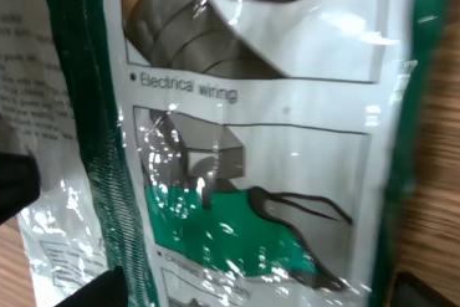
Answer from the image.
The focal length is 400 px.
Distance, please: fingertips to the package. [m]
0.056

